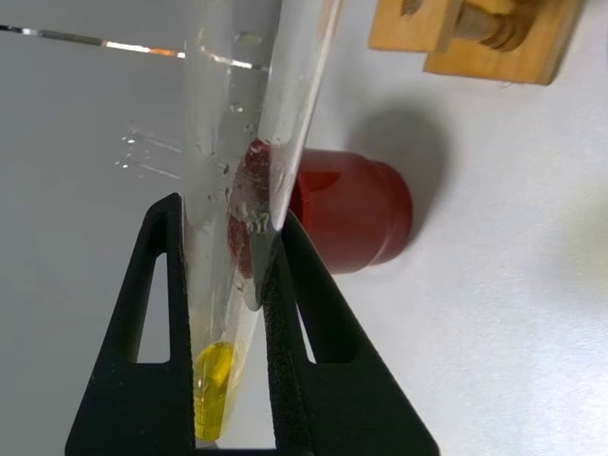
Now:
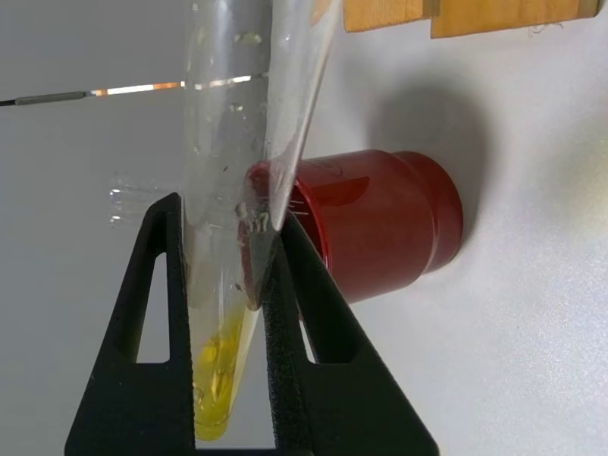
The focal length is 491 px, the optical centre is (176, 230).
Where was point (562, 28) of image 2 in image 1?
[523, 88]
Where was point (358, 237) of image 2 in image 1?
[332, 219]
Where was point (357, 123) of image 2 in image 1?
[341, 127]
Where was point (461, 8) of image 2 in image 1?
[452, 52]
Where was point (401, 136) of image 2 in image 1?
[376, 147]
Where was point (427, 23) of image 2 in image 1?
[423, 57]
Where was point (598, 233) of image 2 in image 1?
[510, 252]
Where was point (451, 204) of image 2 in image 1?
[404, 210]
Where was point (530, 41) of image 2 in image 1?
[497, 92]
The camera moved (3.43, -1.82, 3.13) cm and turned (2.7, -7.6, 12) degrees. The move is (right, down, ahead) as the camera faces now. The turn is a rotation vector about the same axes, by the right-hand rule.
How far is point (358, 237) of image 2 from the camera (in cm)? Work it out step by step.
Match in image 1: (332, 219)
Lens distortion: small
Corrected for the turn = (332, 219) rotated by (-2.7, 7.6, -12) degrees = (403, 201)
Shift in x = 403 − 358 = 45 px
Pixels from centre = 403 − 176 = 227 px
Depth = (focal length × move right − pixels from centre × move ahead) / shift = (491 × 3.43 − 227 × 3.13) / 45 = (1684.13 − 710.51) / 45 = 973.62 / 45 = 21.6 cm
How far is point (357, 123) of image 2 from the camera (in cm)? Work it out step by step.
Match in image 1: (341, 127)
Lens distortion: small
Corrected for the turn = (341, 127) rotated by (-2.7, 7.6, -12) degrees = (390, 106)
Shift in x = 390 − 357 = 33 px
Pixels from centre = 390 − 176 = 214 px
Depth = (focal length × move right − pixels from centre × move ahead) / shift = (491 × 3.43 − 214 × 3.13) / 33 = (1684.13 − 669.82) / 33 = 1014.31 / 33 = 30.7 cm
